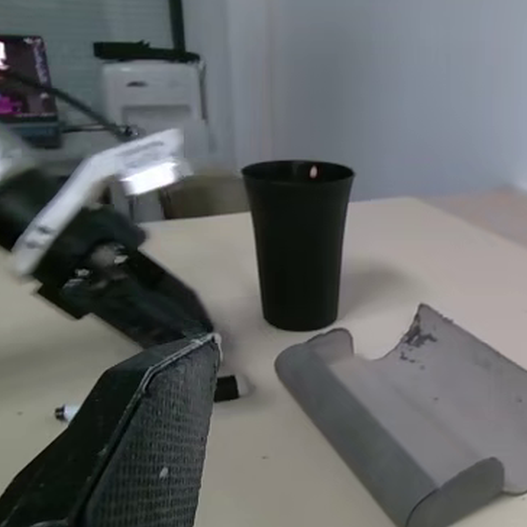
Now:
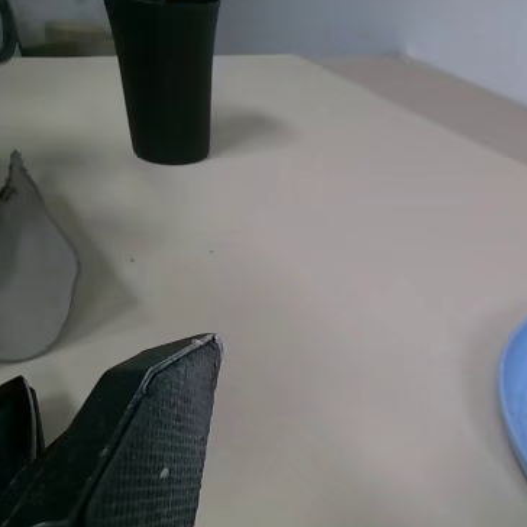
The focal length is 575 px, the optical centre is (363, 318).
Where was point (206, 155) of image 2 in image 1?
[334, 319]
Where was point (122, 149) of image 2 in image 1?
[251, 315]
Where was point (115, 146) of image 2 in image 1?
[243, 309]
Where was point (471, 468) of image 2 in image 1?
out of view
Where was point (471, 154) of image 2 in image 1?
out of view
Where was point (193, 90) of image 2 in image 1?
[324, 259]
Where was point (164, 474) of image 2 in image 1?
on the gripper
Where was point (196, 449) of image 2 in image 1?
on the gripper
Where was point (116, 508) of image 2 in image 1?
on the gripper
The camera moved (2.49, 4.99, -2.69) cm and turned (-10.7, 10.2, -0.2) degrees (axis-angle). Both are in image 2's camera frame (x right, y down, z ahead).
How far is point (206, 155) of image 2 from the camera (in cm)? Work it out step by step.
Same point in image 1: (334, 319)
Lens distortion: small
Corrected for the turn = (334, 319) rotated by (10.7, -10.2, 0.2) degrees = (228, 208)
Shift in y = 208 − 155 = 53 px
Pixels from centre = 208 − 318 = -110 px
Depth = (focal length × move down − pixels from centre × move ahead) / shift = (575 × 4.99 − (-110) × (-2.69)) / 53 = (2869.25 − 295.9) / 53 = 2573.35 / 53 = 48.6 cm
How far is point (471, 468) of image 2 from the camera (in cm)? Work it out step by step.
Same point in image 1: out of view, so can't triangulate
Depth by eye ≈ 24.7 cm
